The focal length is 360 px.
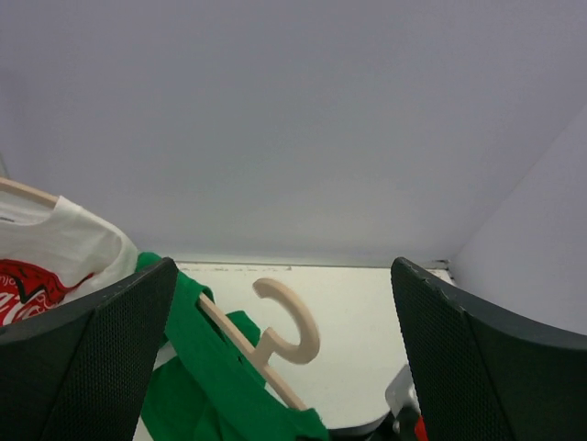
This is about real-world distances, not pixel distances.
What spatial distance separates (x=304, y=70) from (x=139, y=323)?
0.522 m

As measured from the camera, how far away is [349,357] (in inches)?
28.15

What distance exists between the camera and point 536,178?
0.801 m

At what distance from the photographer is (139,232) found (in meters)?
0.734

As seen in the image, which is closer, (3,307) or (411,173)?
(3,307)

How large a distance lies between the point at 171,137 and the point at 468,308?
23.18 inches

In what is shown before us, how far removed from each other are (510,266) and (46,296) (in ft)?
3.094

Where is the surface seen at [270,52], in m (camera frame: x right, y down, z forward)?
(-0.043, -0.252, 0.528)

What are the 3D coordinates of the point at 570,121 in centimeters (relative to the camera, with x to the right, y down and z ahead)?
(56.4, -21.1, 73.6)

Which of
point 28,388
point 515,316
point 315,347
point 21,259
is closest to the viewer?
point 28,388

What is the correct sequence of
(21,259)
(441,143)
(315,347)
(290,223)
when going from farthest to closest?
(290,223) > (441,143) > (21,259) > (315,347)

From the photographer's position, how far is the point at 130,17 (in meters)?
0.466

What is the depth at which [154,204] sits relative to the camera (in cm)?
69.0

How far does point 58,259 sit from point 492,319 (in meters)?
0.529

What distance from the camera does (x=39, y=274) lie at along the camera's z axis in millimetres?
518

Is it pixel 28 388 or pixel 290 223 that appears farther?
pixel 290 223

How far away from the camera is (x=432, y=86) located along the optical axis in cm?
61.8

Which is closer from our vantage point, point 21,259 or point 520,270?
point 21,259

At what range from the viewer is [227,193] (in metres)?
0.705

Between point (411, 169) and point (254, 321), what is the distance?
1.472 ft

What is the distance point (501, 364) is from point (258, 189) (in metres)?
0.655

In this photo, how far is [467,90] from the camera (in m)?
0.635

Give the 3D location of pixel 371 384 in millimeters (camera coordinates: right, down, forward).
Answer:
(140, 311, 687)
